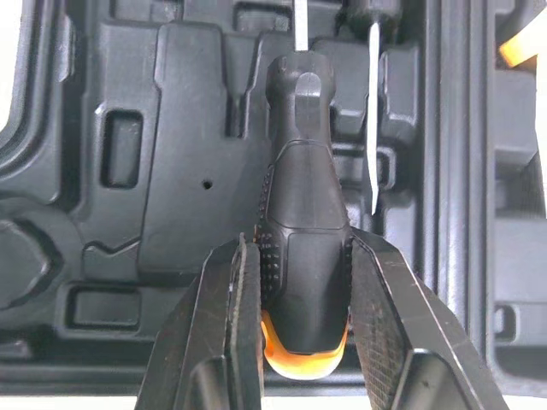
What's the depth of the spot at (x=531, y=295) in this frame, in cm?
12.1 cm
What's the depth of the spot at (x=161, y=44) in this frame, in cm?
11.8 cm
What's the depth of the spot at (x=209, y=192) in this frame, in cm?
11.9 cm
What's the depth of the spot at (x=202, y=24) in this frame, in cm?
12.2 cm
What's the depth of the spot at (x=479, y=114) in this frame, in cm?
12.3 cm
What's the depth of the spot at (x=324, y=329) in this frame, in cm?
8.0 cm
